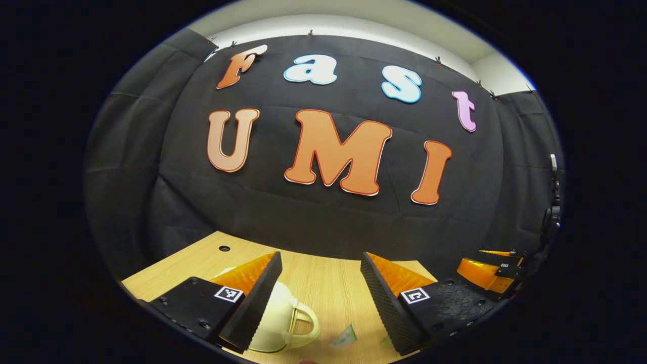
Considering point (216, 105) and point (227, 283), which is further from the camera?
point (216, 105)

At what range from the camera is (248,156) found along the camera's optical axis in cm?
66.5

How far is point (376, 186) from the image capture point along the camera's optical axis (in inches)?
25.51

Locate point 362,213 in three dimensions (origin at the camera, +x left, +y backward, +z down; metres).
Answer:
(-0.178, -0.692, 0.142)

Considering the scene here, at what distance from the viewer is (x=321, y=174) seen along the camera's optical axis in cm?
65.7

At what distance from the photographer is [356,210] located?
2.263 ft

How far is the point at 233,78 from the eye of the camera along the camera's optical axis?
0.605 m

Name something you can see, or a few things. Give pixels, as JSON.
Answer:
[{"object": "closed cream suitcase", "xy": [275, 316]}]

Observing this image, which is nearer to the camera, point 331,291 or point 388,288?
point 388,288

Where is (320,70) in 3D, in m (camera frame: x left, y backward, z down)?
(0.011, -0.582, -0.615)

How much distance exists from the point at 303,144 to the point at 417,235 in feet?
2.490

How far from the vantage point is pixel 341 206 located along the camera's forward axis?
2.258 ft

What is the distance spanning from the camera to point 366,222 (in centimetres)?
69.8

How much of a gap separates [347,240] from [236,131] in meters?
0.785

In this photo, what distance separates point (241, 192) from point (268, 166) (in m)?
0.205

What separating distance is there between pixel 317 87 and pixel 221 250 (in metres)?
1.014

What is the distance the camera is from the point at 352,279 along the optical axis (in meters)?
0.645

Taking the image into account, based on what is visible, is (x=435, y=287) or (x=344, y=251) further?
(x=344, y=251)
